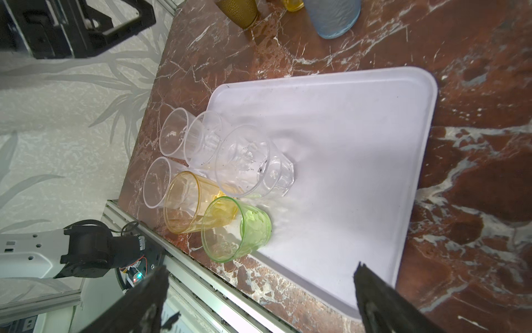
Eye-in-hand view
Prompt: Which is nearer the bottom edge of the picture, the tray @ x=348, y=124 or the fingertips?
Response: the fingertips

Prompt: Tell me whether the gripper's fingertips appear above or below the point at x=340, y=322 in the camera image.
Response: above

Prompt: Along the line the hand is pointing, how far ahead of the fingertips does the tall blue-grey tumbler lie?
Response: around 25.8 cm

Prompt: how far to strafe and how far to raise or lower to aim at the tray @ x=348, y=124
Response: right: 12.3 cm and up: 2.4 cm

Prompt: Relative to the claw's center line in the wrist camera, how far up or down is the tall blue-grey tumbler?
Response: up: 14.7 cm

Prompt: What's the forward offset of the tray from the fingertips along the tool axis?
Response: around 18.6 cm

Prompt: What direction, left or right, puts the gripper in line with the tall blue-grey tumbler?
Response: right

